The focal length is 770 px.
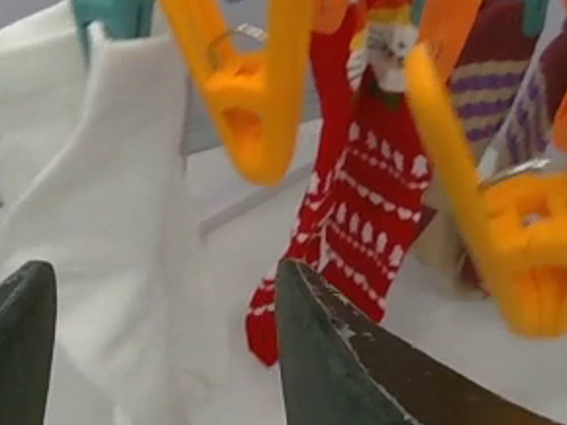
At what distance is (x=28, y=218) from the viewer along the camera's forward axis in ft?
0.744

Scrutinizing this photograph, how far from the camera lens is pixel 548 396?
0.598m

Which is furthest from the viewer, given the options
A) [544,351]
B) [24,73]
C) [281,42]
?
[544,351]

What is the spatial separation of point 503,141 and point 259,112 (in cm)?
39.2

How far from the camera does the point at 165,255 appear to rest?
26.5cm

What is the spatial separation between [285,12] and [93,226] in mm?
115

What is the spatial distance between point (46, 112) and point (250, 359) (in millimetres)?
356

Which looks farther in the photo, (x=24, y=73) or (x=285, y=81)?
(x=24, y=73)

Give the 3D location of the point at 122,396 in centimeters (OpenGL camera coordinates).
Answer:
(-5.9, -6.7, -27.8)

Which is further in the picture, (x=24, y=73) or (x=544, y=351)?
(x=544, y=351)

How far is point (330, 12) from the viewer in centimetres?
30.0

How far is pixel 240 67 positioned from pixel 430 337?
1.627 feet

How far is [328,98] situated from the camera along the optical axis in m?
0.423

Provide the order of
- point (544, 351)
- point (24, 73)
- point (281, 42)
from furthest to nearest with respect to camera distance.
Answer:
point (544, 351)
point (24, 73)
point (281, 42)

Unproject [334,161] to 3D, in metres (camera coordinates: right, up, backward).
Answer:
(0.029, 0.031, -0.463)

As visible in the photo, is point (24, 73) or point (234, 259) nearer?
point (24, 73)

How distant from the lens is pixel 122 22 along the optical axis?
0.192 meters

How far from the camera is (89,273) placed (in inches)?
9.77

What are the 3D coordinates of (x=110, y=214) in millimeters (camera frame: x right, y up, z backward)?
(-54, -1, -234)

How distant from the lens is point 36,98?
0.252 metres

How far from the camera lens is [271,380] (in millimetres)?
565

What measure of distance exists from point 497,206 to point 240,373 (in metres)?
0.457

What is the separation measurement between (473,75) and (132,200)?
301mm
